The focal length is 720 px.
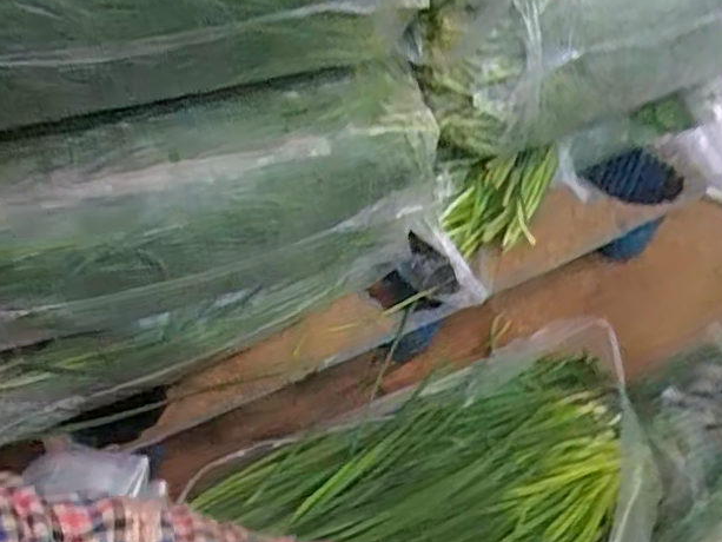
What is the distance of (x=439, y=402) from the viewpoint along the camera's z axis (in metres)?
0.87

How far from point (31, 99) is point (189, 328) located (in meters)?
0.30

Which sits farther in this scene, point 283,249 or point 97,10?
point 283,249

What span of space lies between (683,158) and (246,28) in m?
0.83

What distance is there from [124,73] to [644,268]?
847 mm

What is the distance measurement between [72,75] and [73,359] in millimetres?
299

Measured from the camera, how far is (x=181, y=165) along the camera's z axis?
24.62 inches

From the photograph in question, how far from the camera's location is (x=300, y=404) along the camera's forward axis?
99.8 centimetres

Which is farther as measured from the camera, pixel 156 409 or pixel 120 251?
pixel 156 409

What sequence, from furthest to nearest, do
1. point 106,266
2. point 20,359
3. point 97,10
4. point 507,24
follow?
point 507,24 → point 20,359 → point 106,266 → point 97,10

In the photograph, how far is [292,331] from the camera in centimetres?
87.6

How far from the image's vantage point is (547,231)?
0.99 meters

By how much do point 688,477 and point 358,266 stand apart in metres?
0.41

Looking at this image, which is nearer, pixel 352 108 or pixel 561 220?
pixel 352 108

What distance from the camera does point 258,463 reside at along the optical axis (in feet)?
2.79

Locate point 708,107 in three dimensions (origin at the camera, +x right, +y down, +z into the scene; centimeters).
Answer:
(51.9, -24.5, 111.6)

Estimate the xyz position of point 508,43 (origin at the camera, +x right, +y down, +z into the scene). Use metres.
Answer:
(0.157, -0.245, 0.782)

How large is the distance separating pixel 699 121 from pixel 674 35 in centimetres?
26.9

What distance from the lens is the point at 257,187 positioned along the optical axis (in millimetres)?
671

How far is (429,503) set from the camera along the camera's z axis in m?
0.80

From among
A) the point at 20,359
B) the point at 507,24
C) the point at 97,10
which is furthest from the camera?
the point at 507,24

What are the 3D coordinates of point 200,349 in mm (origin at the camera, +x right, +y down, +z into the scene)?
(-184, 90, 808)

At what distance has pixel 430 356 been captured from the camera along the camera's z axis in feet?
3.37
